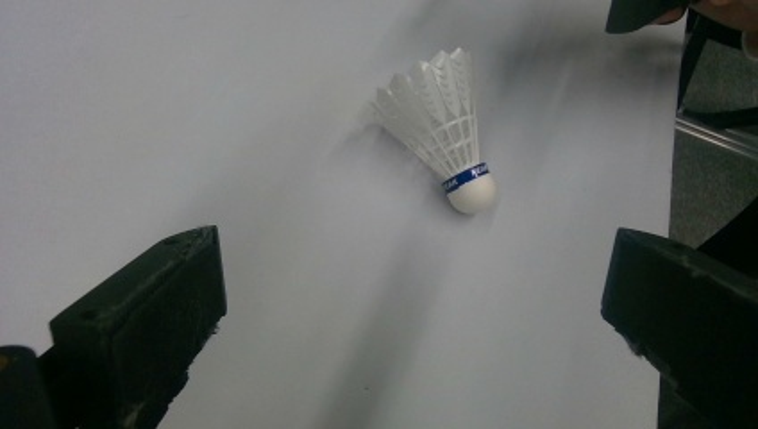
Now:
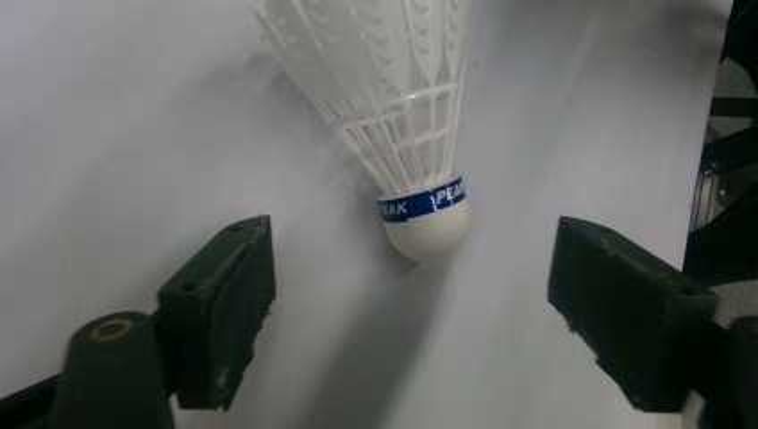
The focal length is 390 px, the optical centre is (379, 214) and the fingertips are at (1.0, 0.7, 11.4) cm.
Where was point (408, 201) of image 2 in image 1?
[457, 177]
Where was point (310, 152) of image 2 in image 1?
[401, 170]
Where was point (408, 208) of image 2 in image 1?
[458, 181]
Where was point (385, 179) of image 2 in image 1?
[443, 170]
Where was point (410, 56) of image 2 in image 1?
[444, 106]
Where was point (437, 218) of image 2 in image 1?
[474, 184]
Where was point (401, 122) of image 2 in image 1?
[446, 138]
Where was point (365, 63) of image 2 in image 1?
[424, 113]
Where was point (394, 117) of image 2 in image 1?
[442, 136]
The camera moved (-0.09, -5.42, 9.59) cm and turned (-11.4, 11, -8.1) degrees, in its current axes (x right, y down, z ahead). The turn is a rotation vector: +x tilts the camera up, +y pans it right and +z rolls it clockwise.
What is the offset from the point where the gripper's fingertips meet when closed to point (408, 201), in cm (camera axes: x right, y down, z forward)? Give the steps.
In image 1: (457, 177)
Lens distortion: small
Corrected for the turn = (457, 177) rotated by (11.4, -11, 8.1) degrees = (393, 104)
Parallax in y = 104 − 201 = -97 px
Pixels from centre = 104 − 214 = -110 px
Depth = (focal length × move down − pixels from centre × move ahead) ÷ parallax = (390 × (-5.42) − (-110) × 9.59) ÷ (-97) = (-2113.8 − (-1054.9)) ÷ (-97) = -1058.9 ÷ (-97) = 10.9 cm
Right of the camera = (x − centre x) × depth ÷ focal length = (408 − 379) × 10.9 ÷ 390 = 0.8 cm
Down from the camera = (y − centre y) × depth ÷ focal length = (201 − 214) × 10.9 ÷ 390 = -0.4 cm
From the fingertips = (right, down, depth) − fingertips = (0.8, -0.4, 10.9) − (1.0, 0.7, 11.4) = (-0.2, -1.1, -0.5) cm
Would the fingertips close on that exact spot? maybe
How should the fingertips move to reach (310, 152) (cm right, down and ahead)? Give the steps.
In image 1: (401, 170)
Lens distortion: small
Corrected for the turn = (401, 170) rotated by (11.4, -11, 8.1) degrees = (337, 86)
Parallax in y = 86 − 152 = -66 px
Pixels from centre = 86 − 214 = -128 px
Depth = (focal length × move down − pixels from centre × move ahead) ÷ parallax = (390 × (-5.42) − (-128) × 9.59) ÷ (-66) = (-2113.8 − (-1227.52)) ÷ (-66) = -886.28 ÷ (-66) = 13.4 cm
Right of the camera = (x − centre x) × depth ÷ focal length = (310 − 379) × 13.4 ÷ 390 = -2.4 cm
Down from the camera = (y − centre y) × depth ÷ focal length = (152 − 214) × 13.4 ÷ 390 = -2.1 cm
From the fingertips = (right, down, depth) − fingertips = (-2.4, -2.1, 13.4) − (1.0, 0.7, 11.4) = (-3.4, -2.8, 2.0) cm
Would the fingertips close on that exact spot? no
